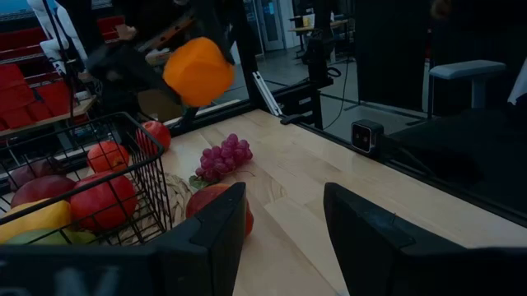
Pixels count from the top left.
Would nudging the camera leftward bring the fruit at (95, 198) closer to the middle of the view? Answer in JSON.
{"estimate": "yes"}
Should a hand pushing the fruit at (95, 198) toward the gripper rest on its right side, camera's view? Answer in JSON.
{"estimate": "no"}
